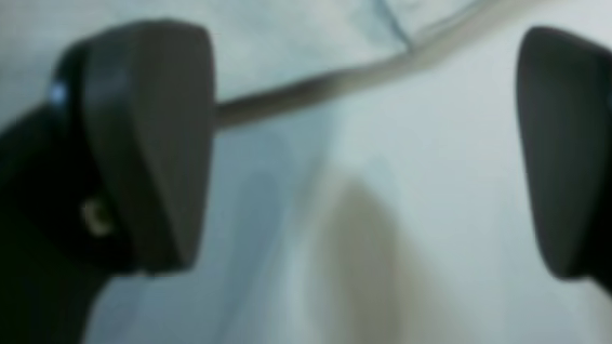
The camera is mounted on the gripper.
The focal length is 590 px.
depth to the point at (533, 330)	0.159 m
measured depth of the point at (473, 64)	0.153 m
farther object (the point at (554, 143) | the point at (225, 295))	the point at (225, 295)
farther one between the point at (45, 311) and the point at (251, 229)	the point at (251, 229)
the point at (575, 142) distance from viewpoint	0.079 m
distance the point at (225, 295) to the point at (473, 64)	0.089 m
